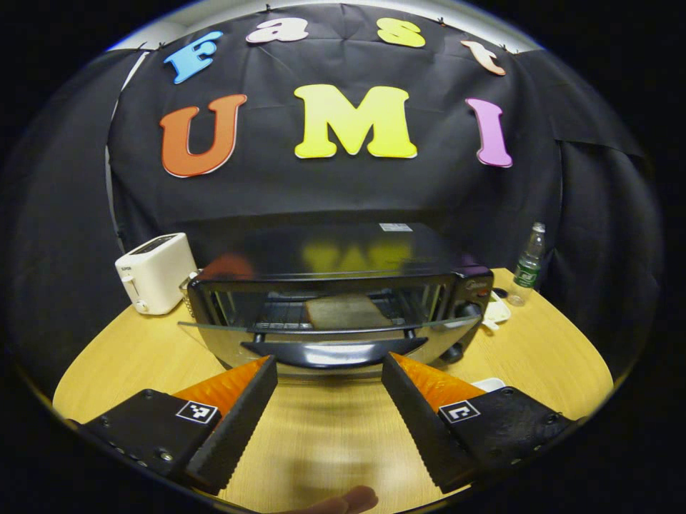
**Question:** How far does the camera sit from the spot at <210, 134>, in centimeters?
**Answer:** That's 47.9 centimeters.

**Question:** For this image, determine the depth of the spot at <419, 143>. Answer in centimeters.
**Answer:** I'd say 52.6 centimeters.

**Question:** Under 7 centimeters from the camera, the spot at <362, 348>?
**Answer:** no

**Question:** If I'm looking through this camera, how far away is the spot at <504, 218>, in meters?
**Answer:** Depth: 0.601 meters.

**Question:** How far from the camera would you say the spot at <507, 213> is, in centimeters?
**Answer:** Somewhere near 59.2 centimeters.

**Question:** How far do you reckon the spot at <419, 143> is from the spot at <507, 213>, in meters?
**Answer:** It's about 0.383 meters.

